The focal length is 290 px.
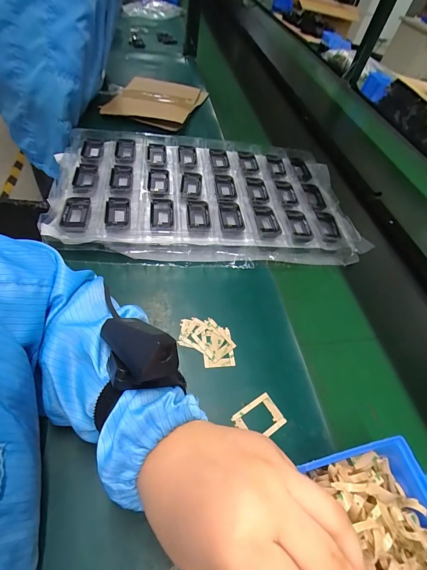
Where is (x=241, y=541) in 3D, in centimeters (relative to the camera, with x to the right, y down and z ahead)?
(1.4, 12.5, 14.0)

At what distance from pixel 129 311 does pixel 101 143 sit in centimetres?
45.4

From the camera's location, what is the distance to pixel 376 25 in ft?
3.08

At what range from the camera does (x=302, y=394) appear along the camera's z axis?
0.35 meters

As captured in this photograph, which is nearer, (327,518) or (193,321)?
(327,518)

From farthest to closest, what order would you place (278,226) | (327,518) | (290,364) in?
(278,226), (290,364), (327,518)

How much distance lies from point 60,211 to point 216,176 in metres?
0.28

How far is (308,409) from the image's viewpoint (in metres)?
0.35

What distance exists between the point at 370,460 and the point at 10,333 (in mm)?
342

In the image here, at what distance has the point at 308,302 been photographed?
1.619ft

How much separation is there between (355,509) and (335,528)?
0.12m

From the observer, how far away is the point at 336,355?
44.2 cm

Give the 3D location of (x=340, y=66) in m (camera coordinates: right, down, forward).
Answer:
(0.503, -0.864, 1.134)

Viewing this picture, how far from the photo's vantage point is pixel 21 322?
237 millimetres

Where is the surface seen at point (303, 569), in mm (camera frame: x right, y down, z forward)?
(44, 140, 142)

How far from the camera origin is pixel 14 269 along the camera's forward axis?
243 mm

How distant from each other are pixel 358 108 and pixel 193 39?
2.053 feet

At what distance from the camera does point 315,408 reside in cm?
34.9

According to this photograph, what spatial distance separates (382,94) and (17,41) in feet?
3.53

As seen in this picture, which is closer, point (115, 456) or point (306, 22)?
point (115, 456)

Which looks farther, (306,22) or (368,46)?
(306,22)

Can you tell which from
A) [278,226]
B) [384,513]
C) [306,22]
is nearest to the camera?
[384,513]

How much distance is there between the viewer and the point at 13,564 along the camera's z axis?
0.629ft
